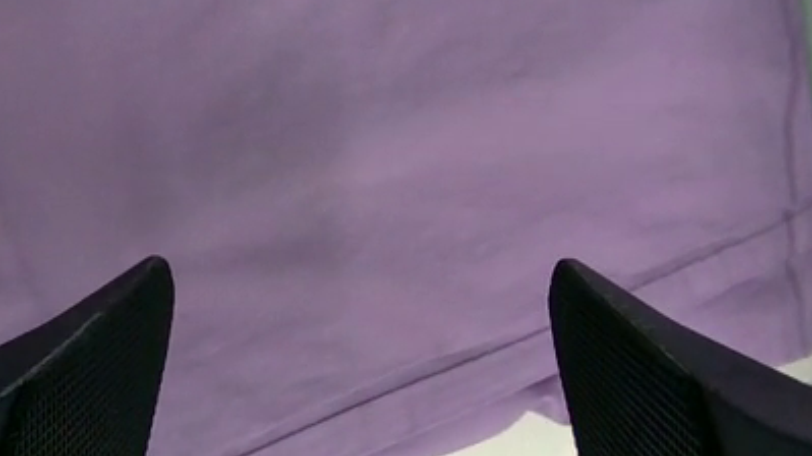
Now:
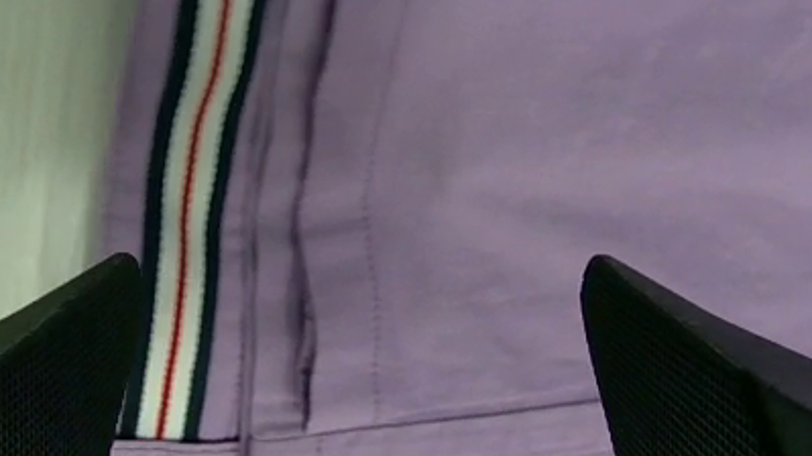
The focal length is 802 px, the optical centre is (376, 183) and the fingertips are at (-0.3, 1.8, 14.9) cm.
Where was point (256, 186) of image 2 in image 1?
out of view
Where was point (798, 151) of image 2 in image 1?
[455, 118]
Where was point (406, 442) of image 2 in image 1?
out of view
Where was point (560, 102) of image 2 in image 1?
[188, 163]
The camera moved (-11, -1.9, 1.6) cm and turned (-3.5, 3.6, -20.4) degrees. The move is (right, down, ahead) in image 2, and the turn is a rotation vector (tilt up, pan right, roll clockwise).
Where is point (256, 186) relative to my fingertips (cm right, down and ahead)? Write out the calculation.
Match in image 1: out of view, so can't triangulate
Estimated depth ~ 18.9 cm
Right of the camera = (x - centre x) * depth / focal length = (256 - 376) * 18.9 / 802 = -2.8 cm
Down from the camera = (y - centre y) * depth / focal length = (186 - 183) * 18.9 / 802 = 0.1 cm
From the fingertips = (right, down, depth) - fingertips = (-2.8, 0.1, 18.9) - (-0.3, 1.8, 14.9) = (-2.5, -1.7, 4.0) cm
Between the fingers? no
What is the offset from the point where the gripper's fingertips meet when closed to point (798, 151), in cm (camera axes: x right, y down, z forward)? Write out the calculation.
Match in image 1: (455, 118)
Lens distortion: small
Without the rotation = (455, 118) rotated by (3.5, -3.6, 20.4) degrees = (432, 93)
Shift in x = 432 - 798 = -366 px
Pixels from centre = 432 - 376 = 56 px
Depth = (focal length * move right - pixels from centre * move ahead) / shift = (802 * (-11) - 56 * 1.6) / (-366) = (-8822 - 89.6) / (-366) = -8911.6 / (-366) = 24.3 cm
Right of the camera = (x - centre x) * depth / focal length = (798 - 376) * 24.3 / 802 = 12.8 cm
Down from the camera = (y - centre y) * depth / focal length = (151 - 183) * 24.3 / 802 = -1.0 cm
From the fingertips = (right, down, depth) - fingertips = (12.8, -1.0, 24.3) - (-0.3, 1.8, 14.9) = (13.1, -2.8, 9.4) cm
Between the fingers? no
